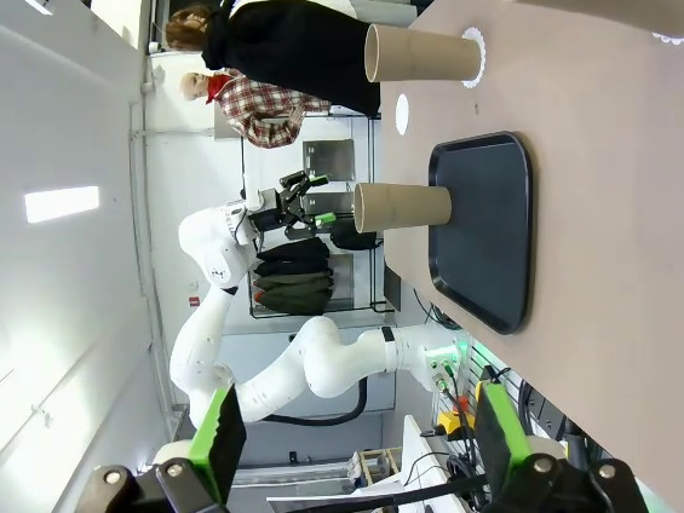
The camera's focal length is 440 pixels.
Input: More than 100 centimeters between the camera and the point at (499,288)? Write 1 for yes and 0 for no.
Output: 0
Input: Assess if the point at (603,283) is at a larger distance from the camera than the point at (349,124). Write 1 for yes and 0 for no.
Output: 0
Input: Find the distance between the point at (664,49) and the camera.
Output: 27.0 centimeters
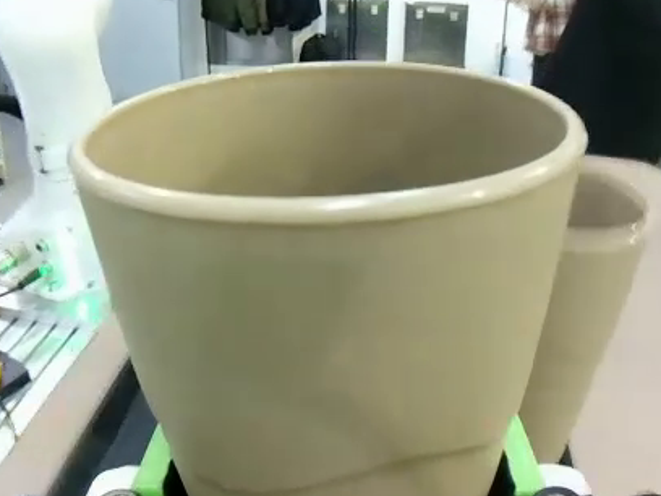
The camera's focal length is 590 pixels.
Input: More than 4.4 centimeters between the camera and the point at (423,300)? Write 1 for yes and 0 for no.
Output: 1
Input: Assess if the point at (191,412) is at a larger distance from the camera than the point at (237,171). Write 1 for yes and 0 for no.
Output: 0
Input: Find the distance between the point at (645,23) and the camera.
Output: 125.0 centimeters
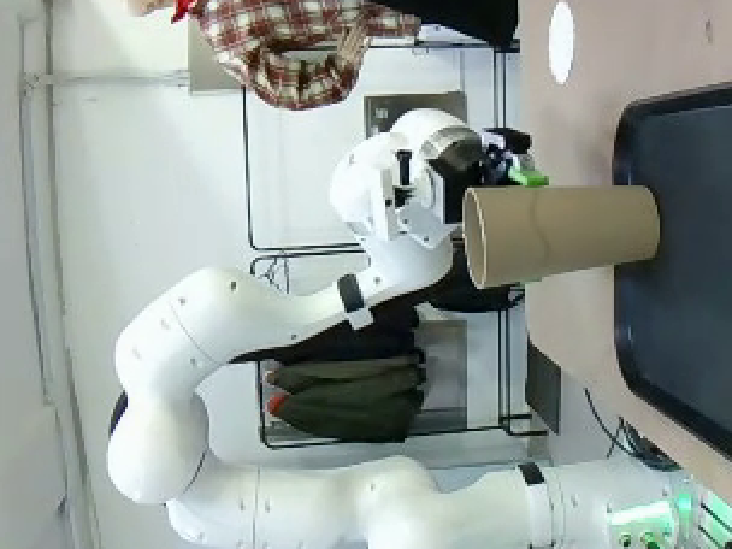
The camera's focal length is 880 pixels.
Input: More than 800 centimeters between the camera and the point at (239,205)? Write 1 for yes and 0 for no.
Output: 0
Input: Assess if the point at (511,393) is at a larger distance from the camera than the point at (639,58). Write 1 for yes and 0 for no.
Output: 1
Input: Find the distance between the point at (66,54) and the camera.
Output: 441.7 centimeters
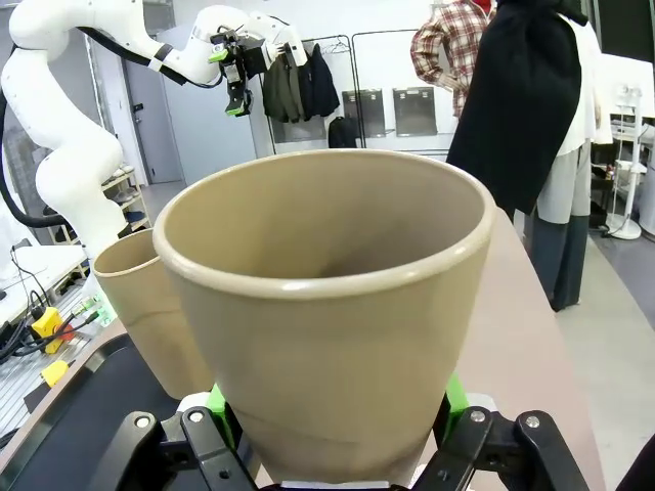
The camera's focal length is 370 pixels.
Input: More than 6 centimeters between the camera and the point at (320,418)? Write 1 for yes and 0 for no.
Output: 1
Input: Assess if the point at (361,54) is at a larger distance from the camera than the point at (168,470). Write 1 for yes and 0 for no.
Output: 1
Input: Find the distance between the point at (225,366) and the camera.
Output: 7.8 centimeters
